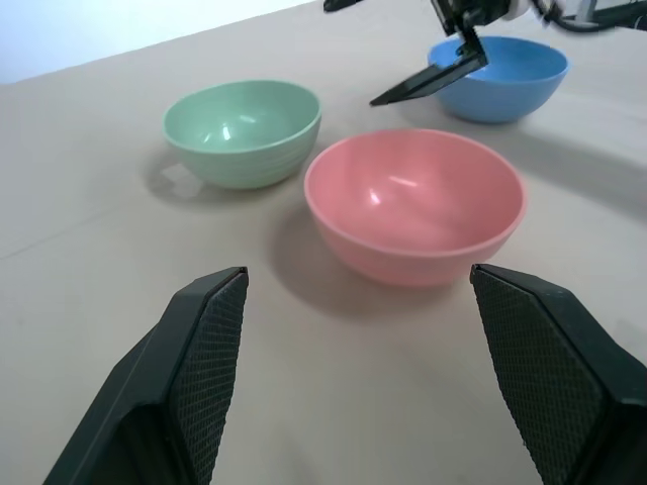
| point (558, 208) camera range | 29cm |
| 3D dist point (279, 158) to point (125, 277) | 14cm |
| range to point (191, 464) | 6cm |
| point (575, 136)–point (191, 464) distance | 42cm |
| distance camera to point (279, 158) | 31cm |
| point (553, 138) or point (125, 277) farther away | point (553, 138) |
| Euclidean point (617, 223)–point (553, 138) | 12cm |
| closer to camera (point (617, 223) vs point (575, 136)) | point (617, 223) |
